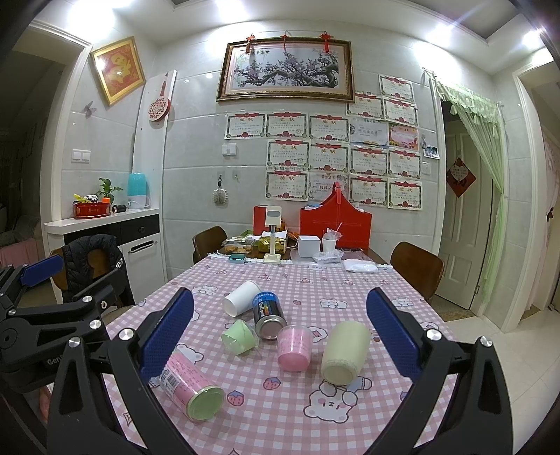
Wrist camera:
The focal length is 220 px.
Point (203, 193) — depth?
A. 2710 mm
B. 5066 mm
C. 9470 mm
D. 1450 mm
D
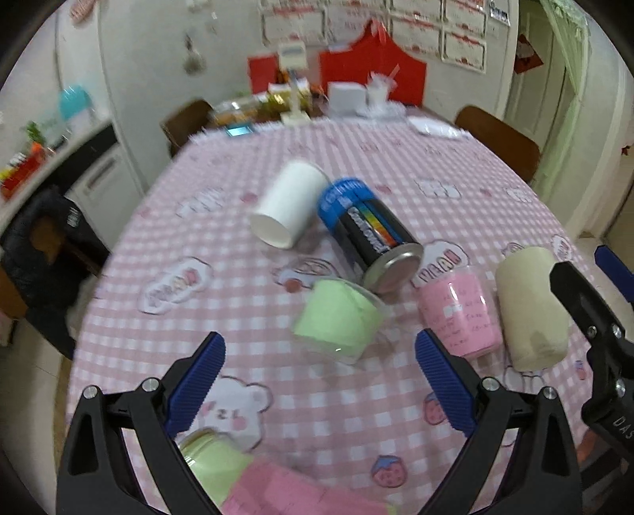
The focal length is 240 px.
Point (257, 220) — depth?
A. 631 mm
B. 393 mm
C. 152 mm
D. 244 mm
D
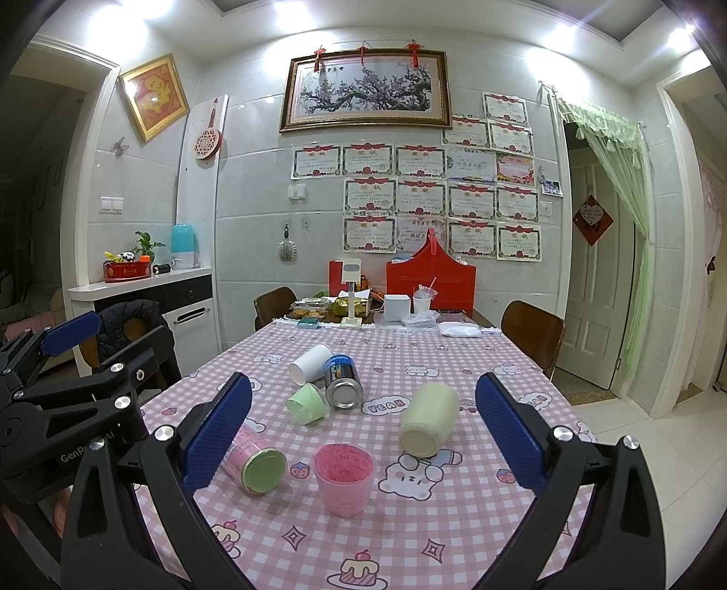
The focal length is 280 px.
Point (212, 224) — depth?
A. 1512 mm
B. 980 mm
A
